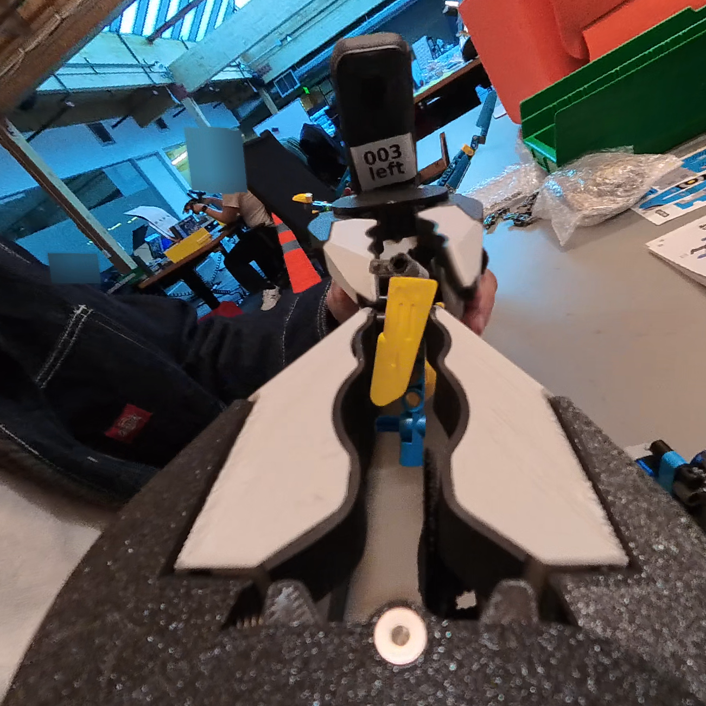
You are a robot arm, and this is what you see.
The surface at (644, 285) sits 12 in from the camera.
The surface at (696, 112) sits 18 in from the camera.
The camera is separated from the surface at (342, 46) by 9 in.
